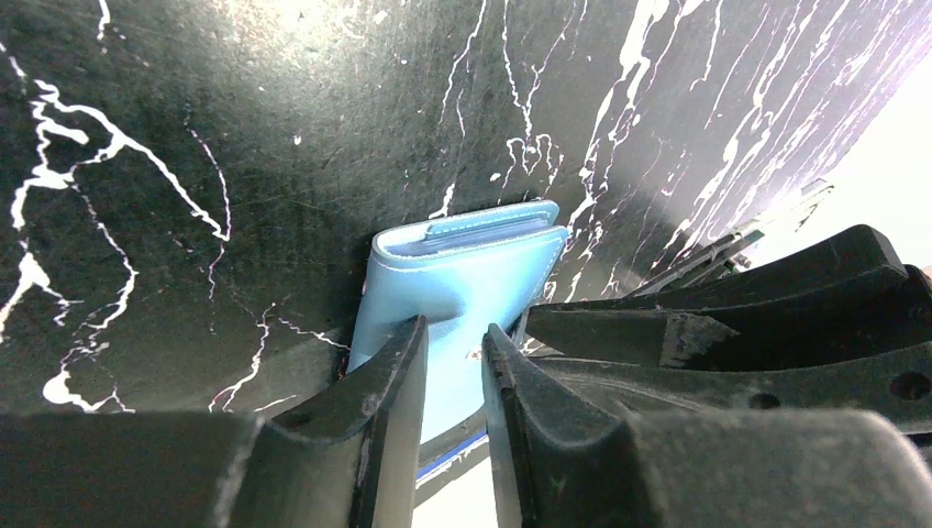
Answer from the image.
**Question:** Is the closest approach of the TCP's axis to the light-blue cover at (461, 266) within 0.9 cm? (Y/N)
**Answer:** N

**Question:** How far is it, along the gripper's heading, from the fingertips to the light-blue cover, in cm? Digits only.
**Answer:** 0.7

